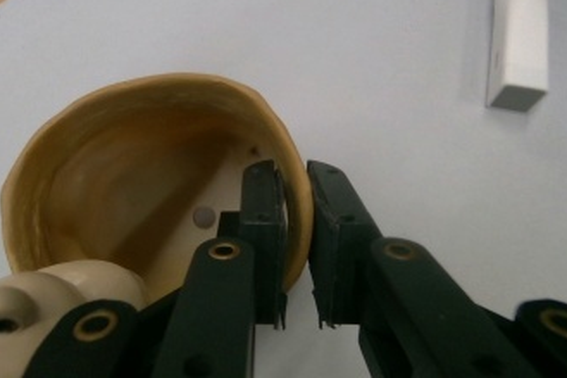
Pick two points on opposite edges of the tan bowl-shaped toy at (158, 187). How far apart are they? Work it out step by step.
Actual size ≈ 8.3 cm
Opposite edges: (1, 199), (307, 176)
Apparent size = √((307 − 1)² + (199 − 176)²) = 307 px
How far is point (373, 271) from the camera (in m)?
0.07
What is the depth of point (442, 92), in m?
0.19
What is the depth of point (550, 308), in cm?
5.9
